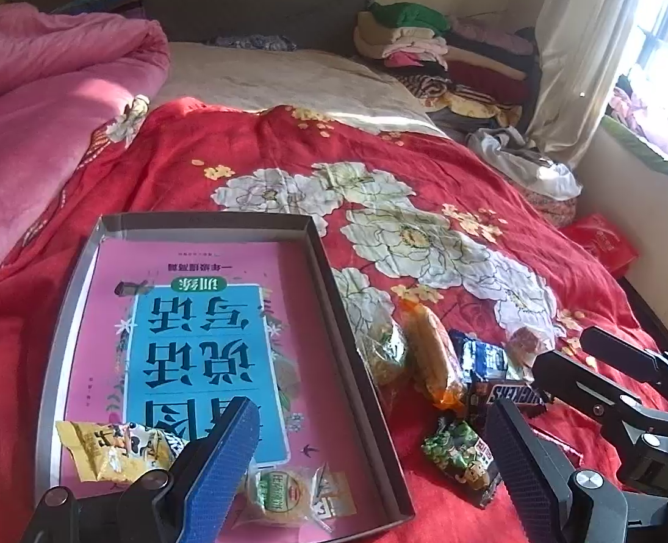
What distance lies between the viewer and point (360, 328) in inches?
12.83

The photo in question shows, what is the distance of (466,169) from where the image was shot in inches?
27.36

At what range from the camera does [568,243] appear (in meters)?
0.539

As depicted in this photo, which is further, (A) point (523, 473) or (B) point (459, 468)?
(B) point (459, 468)

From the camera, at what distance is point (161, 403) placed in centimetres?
23.2

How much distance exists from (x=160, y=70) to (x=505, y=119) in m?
1.576

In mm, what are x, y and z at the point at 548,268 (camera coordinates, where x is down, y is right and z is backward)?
(-8, 286, -449)

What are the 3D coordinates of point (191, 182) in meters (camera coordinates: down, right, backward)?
(-0.113, -0.179, -0.441)

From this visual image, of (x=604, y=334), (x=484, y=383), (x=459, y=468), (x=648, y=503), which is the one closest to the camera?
(x=648, y=503)

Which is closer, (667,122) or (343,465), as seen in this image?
(343,465)

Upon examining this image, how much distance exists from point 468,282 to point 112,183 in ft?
1.447

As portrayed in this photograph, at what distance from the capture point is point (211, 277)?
334 mm

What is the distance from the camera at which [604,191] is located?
1439 millimetres

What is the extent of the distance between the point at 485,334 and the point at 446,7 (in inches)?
97.76

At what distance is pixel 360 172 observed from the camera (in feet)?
1.884

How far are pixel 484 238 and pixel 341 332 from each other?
296 millimetres

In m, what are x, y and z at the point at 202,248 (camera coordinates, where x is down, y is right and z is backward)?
(-0.024, -0.130, -0.357)

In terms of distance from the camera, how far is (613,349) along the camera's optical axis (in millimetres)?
180

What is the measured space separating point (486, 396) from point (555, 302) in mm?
237

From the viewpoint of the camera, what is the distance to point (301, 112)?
68.5 centimetres

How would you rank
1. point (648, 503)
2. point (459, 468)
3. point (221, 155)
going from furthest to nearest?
point (221, 155)
point (459, 468)
point (648, 503)

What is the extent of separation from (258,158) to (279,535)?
496 mm
